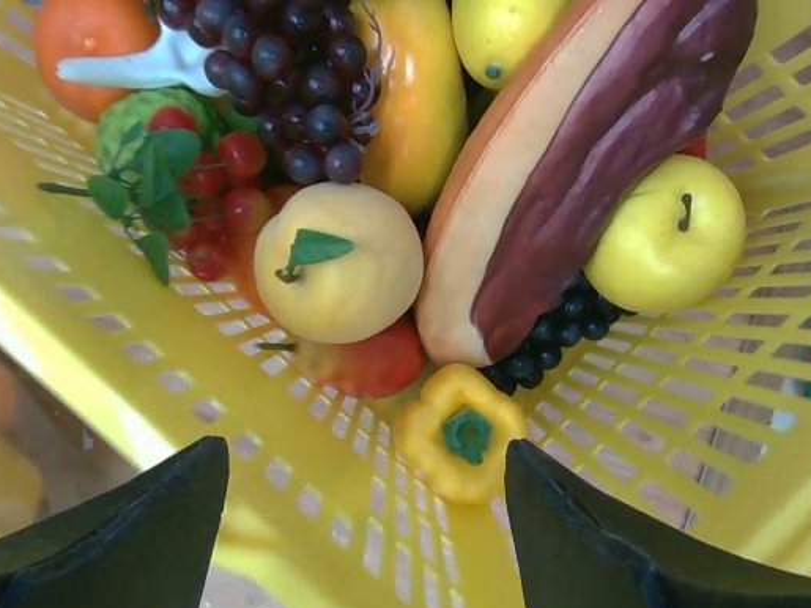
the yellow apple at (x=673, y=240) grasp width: 6.6 cm
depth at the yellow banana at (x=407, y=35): 28.9 cm
